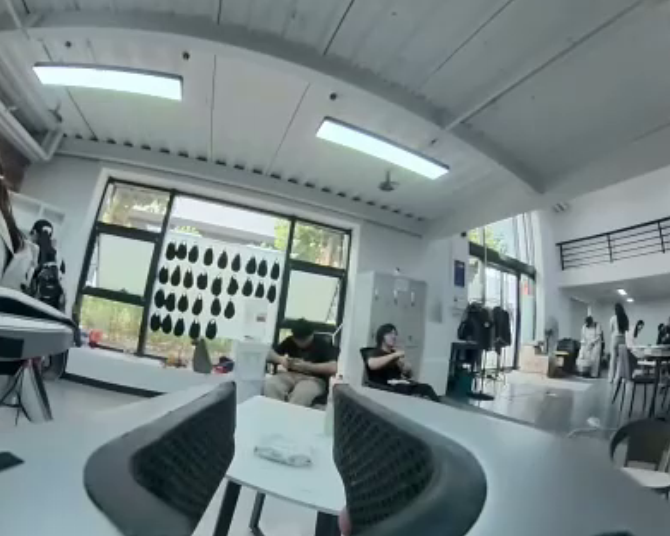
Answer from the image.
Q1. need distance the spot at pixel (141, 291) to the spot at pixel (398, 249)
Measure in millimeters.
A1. roughly 3770 mm

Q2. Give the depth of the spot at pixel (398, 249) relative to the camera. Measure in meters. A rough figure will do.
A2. Approximately 4.13 m.

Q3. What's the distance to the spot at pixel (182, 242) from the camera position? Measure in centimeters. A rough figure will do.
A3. Its depth is about 299 cm.

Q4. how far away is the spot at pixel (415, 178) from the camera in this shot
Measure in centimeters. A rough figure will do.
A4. Roughly 302 cm.

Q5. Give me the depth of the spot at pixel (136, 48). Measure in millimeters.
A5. The camera is 1187 mm from the spot at pixel (136, 48).

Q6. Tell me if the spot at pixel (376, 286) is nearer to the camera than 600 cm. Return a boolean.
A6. True

